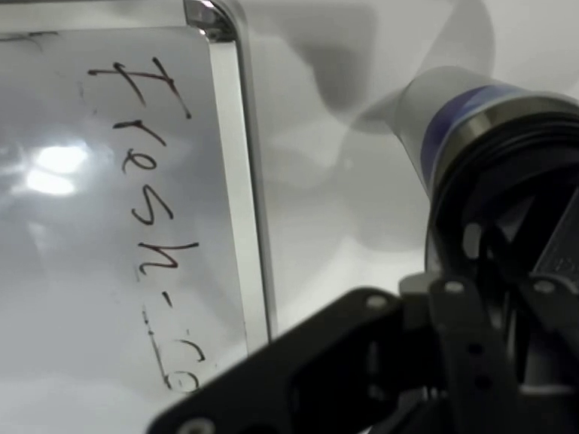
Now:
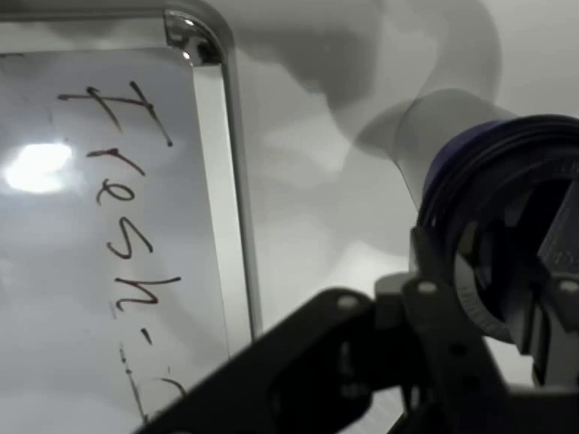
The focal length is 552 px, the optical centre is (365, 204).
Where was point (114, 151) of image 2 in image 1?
[138, 122]
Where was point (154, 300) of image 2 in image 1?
[174, 264]
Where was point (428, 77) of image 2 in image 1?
[426, 53]
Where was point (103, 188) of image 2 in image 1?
[128, 158]
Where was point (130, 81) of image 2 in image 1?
[153, 57]
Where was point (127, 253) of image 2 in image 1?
[150, 219]
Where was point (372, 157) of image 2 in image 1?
[375, 135]
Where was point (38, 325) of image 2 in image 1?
[68, 287]
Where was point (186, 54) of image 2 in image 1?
[203, 32]
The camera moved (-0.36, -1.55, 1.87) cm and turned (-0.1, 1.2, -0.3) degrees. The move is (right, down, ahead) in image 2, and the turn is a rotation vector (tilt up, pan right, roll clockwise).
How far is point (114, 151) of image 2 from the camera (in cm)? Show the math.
Match in image 1: (138, 122)
Lens distortion: small
Corrected for the turn = (138, 122) rotated by (0.1, -1.2, 0.3) degrees = (125, 119)
Shift in y = 119 − 151 = -32 px
Pixels from centre = 119 − 204 = -85 px
Depth = (focal length × move down − pixels from centre × move ahead) / shift = (552 × (-1.55) − (-85) × 1.87) / (-32) = (-855.6 − (-158.95)) / (-32) = -696.65 / (-32) = 21.8 cm
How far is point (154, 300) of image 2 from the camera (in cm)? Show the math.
Match in image 1: (174, 264)
Lens distortion: small
Corrected for the turn = (174, 264) rotated by (0.1, -1.2, 0.3) degrees = (161, 262)
Shift in y = 262 − 300 = -38 px
Pixels from centre = 262 − 204 = 58 px
Depth = (focal length × move down − pixels from centre × move ahead) / shift = (552 × (-1.55) − 58 × 1.87) / (-38) = (-855.6 − 108.46) / (-38) = -964.06 / (-38) = 25.4 cm
